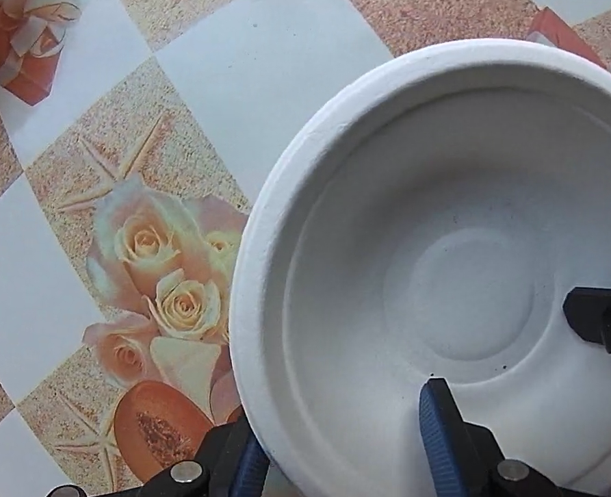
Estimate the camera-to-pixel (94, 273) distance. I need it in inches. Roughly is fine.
5in
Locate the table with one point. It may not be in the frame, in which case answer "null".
(249, 24)
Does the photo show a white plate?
yes
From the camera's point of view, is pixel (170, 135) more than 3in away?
yes
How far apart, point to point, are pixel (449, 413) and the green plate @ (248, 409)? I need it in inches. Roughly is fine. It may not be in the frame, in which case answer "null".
null
